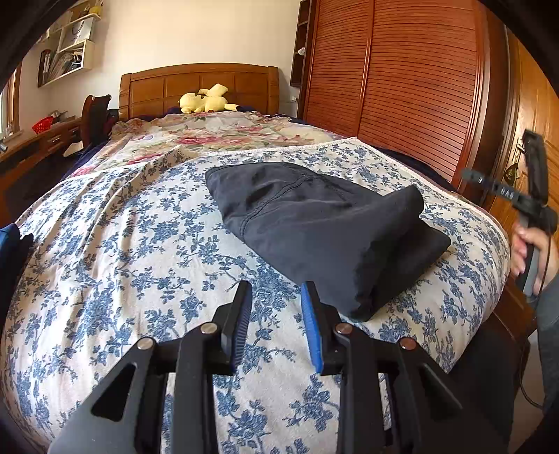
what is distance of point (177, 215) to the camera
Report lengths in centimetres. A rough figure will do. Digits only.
38

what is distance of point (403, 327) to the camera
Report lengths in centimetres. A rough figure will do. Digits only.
20

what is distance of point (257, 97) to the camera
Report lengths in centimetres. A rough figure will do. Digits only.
167

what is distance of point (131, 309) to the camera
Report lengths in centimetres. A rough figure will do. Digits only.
19

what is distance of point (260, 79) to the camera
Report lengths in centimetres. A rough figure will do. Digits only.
161

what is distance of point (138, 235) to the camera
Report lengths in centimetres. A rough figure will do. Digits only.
31

